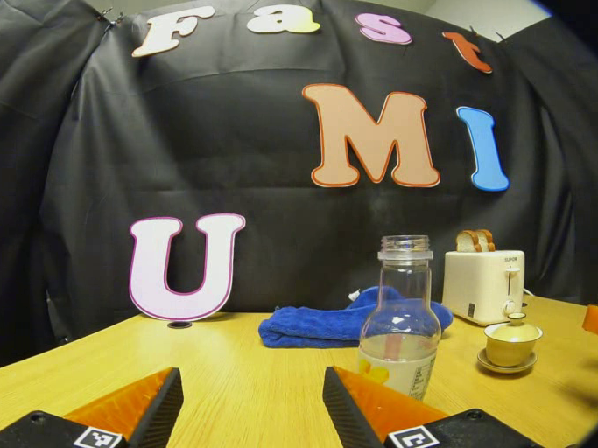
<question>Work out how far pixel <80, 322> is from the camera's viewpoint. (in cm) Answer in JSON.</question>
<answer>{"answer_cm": 55.0}</answer>
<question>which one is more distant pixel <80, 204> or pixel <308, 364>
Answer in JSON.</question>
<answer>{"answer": "pixel <80, 204>"}</answer>
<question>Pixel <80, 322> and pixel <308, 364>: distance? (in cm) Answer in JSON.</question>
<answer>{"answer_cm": 64.6}</answer>
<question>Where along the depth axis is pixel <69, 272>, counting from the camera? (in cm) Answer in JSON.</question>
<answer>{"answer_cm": 56.4}</answer>
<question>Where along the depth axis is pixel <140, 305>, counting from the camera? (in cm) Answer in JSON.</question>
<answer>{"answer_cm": 55.1}</answer>
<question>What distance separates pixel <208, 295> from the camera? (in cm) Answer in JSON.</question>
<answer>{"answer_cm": 58.7}</answer>
